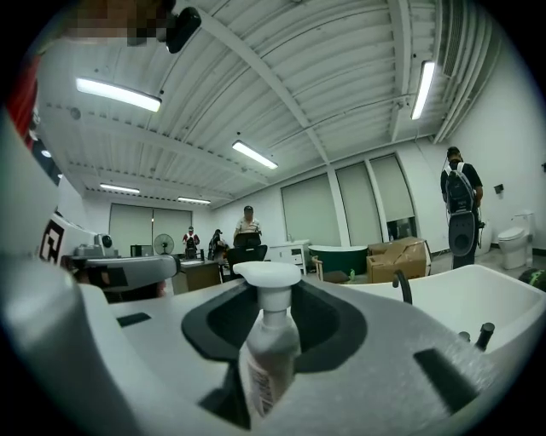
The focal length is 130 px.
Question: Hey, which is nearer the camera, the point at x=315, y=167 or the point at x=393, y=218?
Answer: point at x=393, y=218

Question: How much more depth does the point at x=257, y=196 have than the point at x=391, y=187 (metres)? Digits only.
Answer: 2.36

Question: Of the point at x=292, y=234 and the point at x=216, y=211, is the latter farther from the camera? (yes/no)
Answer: yes

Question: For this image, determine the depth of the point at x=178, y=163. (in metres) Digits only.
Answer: 2.54

